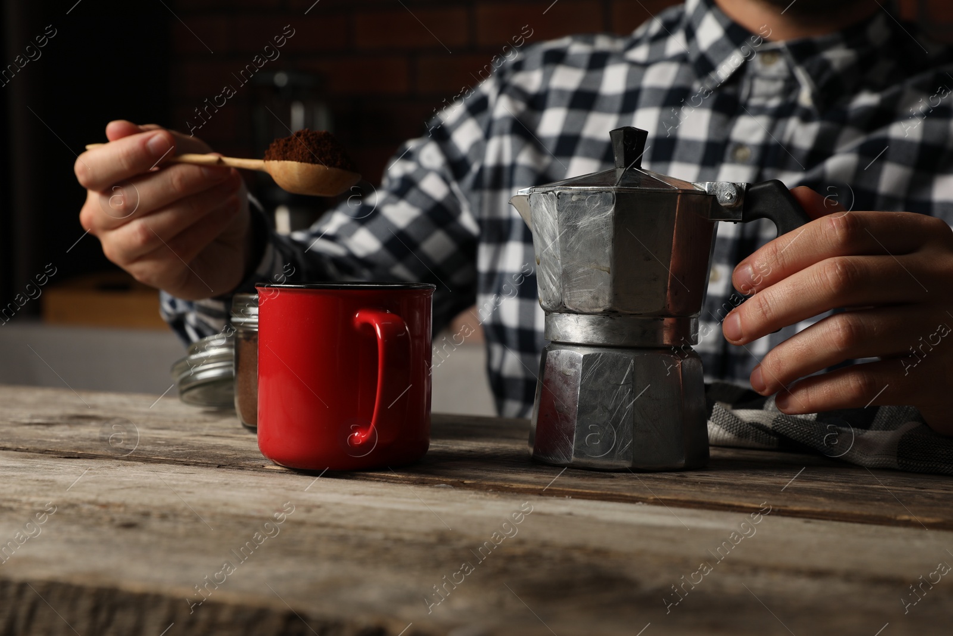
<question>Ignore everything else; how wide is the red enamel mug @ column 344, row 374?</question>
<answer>8.7 centimetres.</answer>
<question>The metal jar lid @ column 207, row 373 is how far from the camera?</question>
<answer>71.8 centimetres.</answer>
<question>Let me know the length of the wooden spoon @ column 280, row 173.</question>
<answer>14.3 centimetres.</answer>
